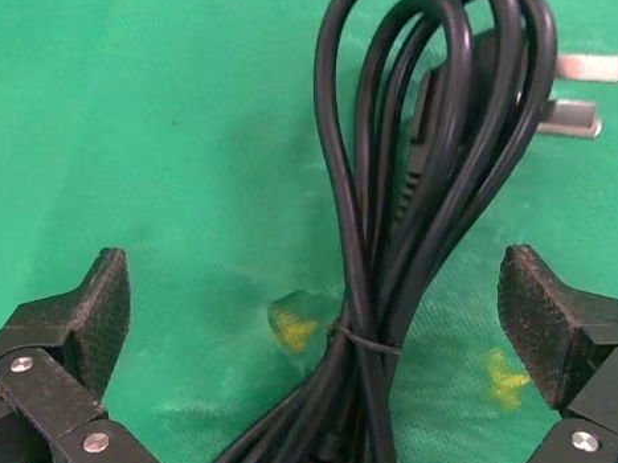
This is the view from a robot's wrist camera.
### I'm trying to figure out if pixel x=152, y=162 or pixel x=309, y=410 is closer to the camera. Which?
Pixel x=309, y=410

